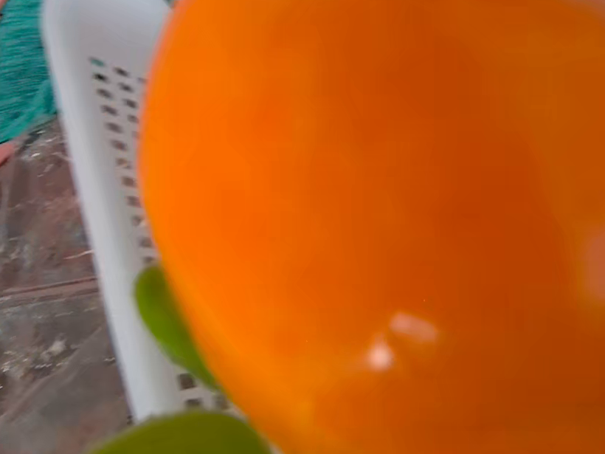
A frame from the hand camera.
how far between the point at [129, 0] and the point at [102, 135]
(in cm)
roughly 8.6 centimetres

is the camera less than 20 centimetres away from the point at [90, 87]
no

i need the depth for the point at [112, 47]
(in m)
The camera is 0.281 metres from the point at [112, 47].

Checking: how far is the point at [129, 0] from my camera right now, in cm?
It's about 28.8 centimetres away.

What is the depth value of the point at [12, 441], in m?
The depth is 0.373 metres.

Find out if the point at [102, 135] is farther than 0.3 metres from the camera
no

